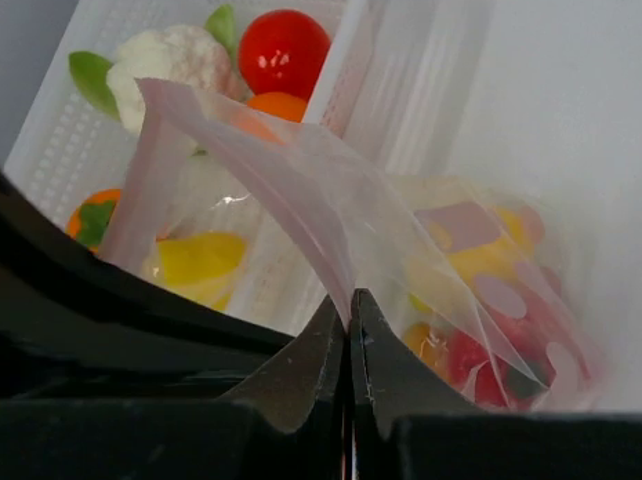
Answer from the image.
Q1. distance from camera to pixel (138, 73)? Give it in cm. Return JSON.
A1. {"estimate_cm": 44.8}

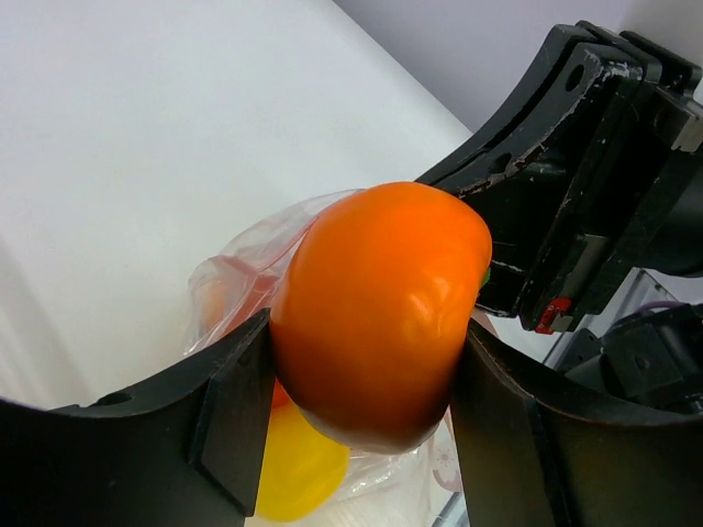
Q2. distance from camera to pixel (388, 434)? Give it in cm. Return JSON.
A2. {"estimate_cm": 11.2}

